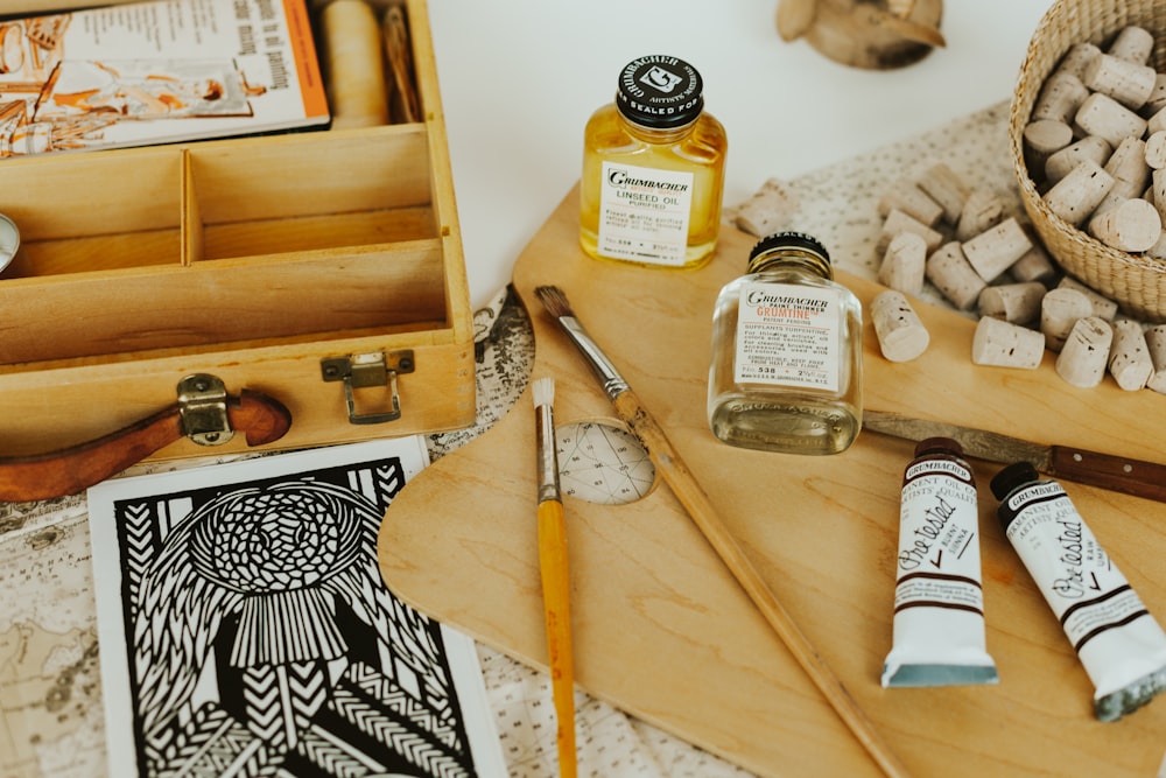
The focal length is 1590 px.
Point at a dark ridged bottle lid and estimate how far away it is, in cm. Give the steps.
Pixel: (660, 92)
Edge pixels: (617, 89), (703, 97)
Size in the image = √((703 − 617)² + (97 − 89)²) = 86 px
Actual size ≈ 3.6 cm
Depth = focal length × actual size ÷ size in the image = 1590 × 3.6 ÷ 86 = 66.6 cm
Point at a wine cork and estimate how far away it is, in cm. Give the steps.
Pixel: (1006, 344)
Edge pixels: (971, 338), (1044, 351)
Size in the image = √((1044 − 971)² + (351 − 338)²) = 74 px
Actual size ≈ 3.2 cm
Depth = focal length × actual size ÷ size in the image = 1590 × 3.2 ÷ 74 = 68.8 cm
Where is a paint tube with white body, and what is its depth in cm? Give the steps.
Pixel: (938, 575)
Edge pixels: (938, 685), (940, 437)
Size in the image = √((940 − 938)² + (685 − 437)²) = 248 px
Actual size ≈ 9.4 cm
Depth = focal length × actual size ÷ size in the image = 1590 × 9.4 ÷ 248 = 60.3 cm
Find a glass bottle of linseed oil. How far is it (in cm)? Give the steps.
Pixel: (654, 170)
Edge pixels: (647, 264), (661, 56)
Size in the image = √((661 − 647)² + (264 − 56)²) = 208 px
Actual size ≈ 9.1 cm
Depth = focal length × actual size ÷ size in the image = 1590 × 9.1 ÷ 208 = 69.6 cm
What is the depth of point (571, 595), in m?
0.625
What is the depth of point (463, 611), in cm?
62.2
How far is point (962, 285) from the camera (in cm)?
73.1
